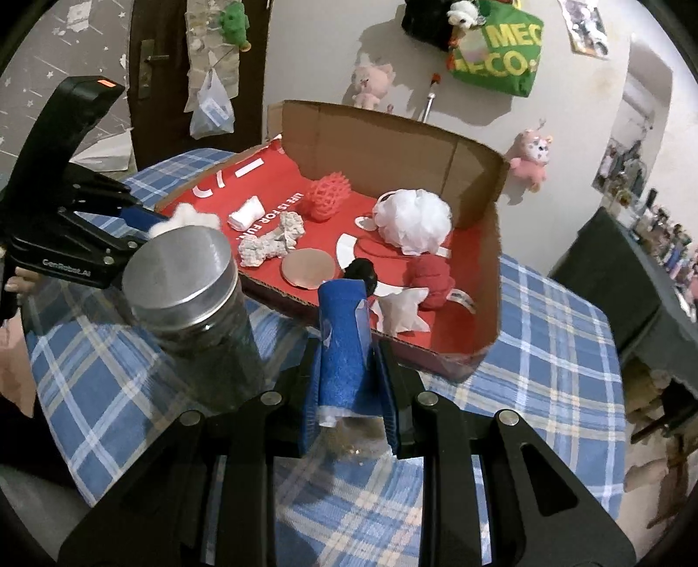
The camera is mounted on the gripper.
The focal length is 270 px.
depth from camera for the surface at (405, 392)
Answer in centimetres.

8 cm

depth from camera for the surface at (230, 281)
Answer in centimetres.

11 cm

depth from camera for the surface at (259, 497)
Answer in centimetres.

4 cm

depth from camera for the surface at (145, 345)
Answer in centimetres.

19 cm

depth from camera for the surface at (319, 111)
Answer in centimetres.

36 cm

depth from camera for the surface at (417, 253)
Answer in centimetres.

31 cm

